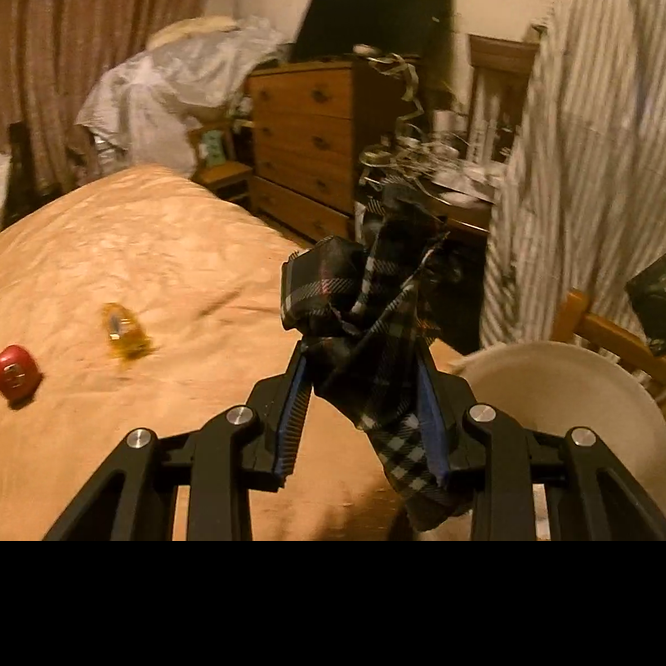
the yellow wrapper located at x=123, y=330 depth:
0.36 metres
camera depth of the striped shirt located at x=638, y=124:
0.42 metres
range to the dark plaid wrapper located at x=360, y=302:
0.10 metres
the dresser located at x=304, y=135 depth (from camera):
1.39 metres
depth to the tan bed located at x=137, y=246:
0.61 metres
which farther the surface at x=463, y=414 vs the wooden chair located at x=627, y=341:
The wooden chair located at x=627, y=341
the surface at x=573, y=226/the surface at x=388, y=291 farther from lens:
The surface at x=573, y=226
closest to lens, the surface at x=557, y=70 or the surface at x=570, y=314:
The surface at x=570, y=314
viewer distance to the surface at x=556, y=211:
0.60 metres
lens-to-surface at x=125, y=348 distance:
0.37 metres
